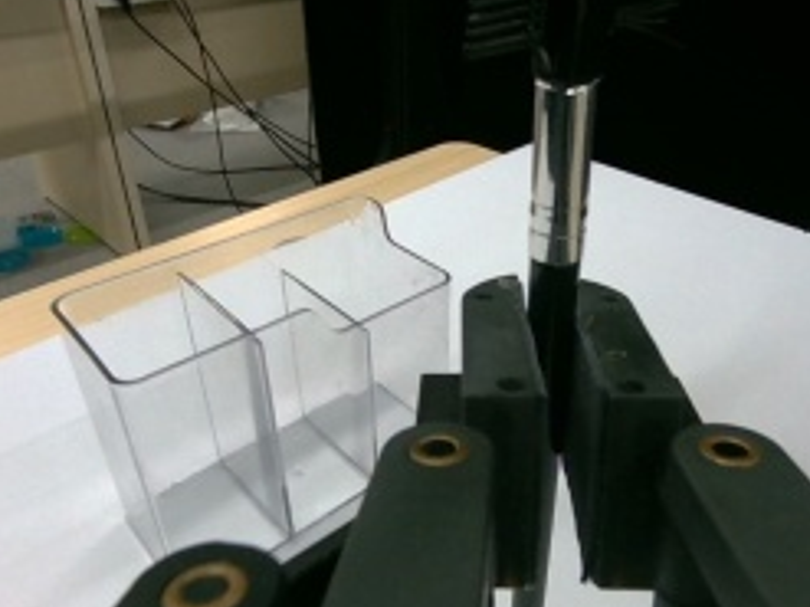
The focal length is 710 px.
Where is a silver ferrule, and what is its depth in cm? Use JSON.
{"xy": [562, 100], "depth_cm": 8.4}
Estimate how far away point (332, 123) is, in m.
1.59
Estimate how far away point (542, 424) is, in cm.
8.1
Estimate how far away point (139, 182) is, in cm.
221.7
